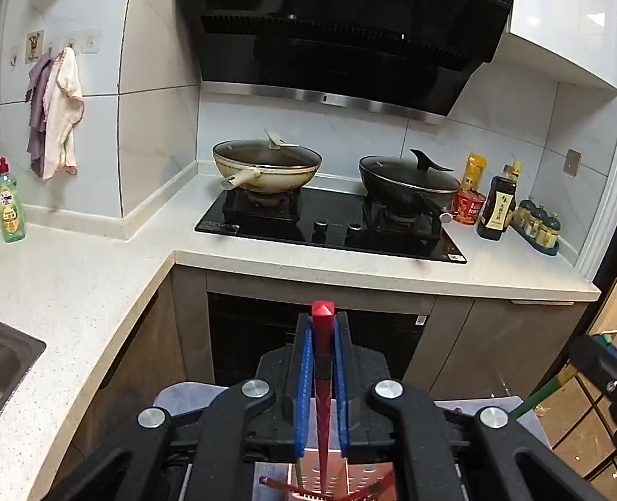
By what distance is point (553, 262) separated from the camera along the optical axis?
994mm

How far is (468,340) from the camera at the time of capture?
3.036 feet

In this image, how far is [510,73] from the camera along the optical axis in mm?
1060

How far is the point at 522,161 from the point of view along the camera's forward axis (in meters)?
1.23

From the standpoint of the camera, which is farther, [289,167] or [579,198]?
[579,198]

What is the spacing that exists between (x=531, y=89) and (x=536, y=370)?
1142 millimetres

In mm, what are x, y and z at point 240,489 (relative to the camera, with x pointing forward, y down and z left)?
(54, 47, 14)

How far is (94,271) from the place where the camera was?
25.37 inches

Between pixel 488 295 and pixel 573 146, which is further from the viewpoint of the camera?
pixel 573 146

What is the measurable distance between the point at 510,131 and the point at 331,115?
2.482 feet

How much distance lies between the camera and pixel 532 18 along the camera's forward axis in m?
0.63

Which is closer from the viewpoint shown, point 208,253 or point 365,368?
point 365,368

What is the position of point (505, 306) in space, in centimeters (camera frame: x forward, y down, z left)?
(86.2, 16.9, -57.0)

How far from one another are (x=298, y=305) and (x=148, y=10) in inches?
33.36

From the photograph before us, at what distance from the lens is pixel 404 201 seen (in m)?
0.93

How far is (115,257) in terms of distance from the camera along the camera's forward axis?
70.4 cm

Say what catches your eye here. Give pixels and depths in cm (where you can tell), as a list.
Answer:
- black hob [330, 230]: 96.9 cm
- white tabletop [62, 285]: 57.9 cm
- grey-blue cloth [189, 398]: 50.7 cm
- red chopstick [323, 406]
- green soap bottle [10, 206]

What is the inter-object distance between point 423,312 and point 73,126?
1.02 m
